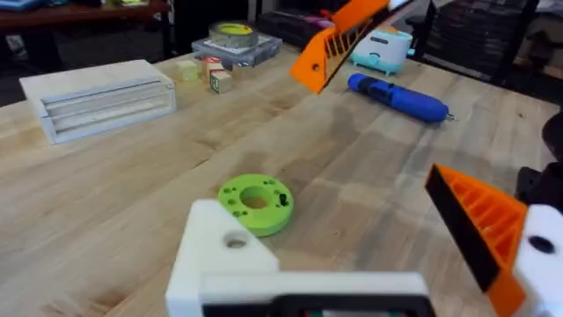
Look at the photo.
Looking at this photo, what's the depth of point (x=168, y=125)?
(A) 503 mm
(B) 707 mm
A
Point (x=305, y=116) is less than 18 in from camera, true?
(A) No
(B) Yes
A
